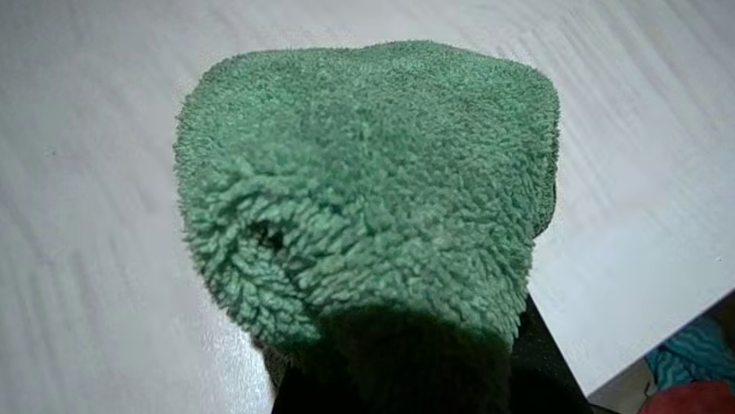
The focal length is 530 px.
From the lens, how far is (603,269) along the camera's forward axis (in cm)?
31.0

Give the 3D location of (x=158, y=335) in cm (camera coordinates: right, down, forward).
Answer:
(-11.1, 6.9, 28.1)

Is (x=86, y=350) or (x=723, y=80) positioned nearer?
(x=86, y=350)

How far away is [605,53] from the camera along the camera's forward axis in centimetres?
37.3

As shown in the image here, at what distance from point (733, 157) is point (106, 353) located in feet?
1.302

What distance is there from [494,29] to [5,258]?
0.342 metres

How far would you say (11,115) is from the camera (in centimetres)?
32.9

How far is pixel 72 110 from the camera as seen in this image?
1.089 ft

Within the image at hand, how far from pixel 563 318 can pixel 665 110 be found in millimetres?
167

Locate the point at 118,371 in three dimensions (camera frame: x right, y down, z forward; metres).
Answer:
(-0.129, 0.085, 0.273)

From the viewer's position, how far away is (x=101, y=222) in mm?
304

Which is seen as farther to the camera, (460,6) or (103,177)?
(460,6)

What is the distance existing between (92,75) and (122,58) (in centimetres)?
2.3

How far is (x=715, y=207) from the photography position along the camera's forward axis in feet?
1.086

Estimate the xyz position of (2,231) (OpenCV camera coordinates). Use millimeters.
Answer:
(-210, 14, 299)

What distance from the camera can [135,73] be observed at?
346 mm

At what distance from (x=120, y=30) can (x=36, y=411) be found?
0.244 metres

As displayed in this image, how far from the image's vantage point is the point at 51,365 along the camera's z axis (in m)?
0.272

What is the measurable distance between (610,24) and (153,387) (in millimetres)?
381

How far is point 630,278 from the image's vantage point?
0.310 m

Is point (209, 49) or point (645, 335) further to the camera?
point (209, 49)
